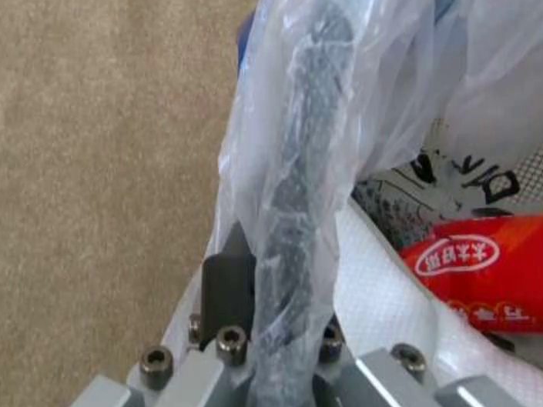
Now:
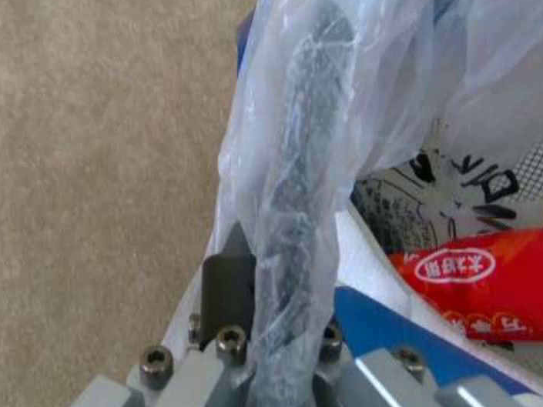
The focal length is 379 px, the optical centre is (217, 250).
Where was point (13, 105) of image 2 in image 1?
[123, 104]
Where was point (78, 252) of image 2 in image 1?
[167, 249]
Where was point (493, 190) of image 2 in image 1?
moved
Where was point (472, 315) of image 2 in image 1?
moved
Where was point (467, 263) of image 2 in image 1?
moved
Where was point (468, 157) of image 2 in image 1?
moved
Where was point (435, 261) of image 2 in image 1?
moved
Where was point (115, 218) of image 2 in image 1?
[204, 227]
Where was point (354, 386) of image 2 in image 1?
on the gripper
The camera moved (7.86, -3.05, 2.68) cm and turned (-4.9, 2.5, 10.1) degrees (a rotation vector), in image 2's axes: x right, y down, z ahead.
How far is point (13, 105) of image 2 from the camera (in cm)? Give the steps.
In image 1: (123, 104)
Lens distortion: small, but non-square pixels can throw off triangulation
Depth by eye ≈ 48.2 cm
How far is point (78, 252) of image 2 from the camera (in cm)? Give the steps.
In image 1: (167, 249)
Lens distortion: small
With the camera's turn undone = (167, 249) rotated by (4.9, -2.5, -10.1) degrees = (148, 227)
Parallax in x = 148 - 78 = 70 px
Pixels from centre = 148 - 217 = -69 px
Depth = (focal length * move right - pixels from centre * move ahead) / parallax = (379 * 7.86 - (-69) * 2.68) / 70 = (2978.94 - (-184.92)) / 70 = 3163.86 / 70 = 45.2 cm
